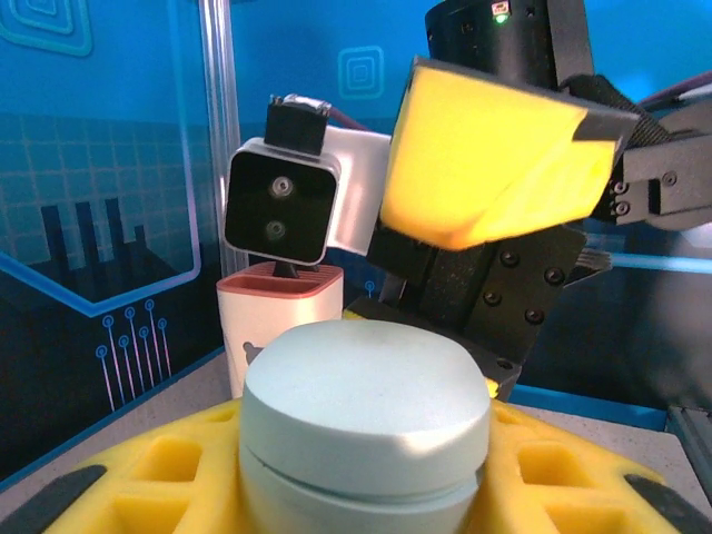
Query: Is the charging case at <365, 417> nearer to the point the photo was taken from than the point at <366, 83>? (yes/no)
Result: Yes.
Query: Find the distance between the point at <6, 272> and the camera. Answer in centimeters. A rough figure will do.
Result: 49cm.
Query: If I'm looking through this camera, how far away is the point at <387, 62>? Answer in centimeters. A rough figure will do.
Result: 65cm.
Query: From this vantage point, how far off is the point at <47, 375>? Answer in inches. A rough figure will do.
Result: 21in.
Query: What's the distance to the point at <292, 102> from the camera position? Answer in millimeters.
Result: 160mm.
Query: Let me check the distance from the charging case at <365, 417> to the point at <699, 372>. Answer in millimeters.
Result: 721mm.
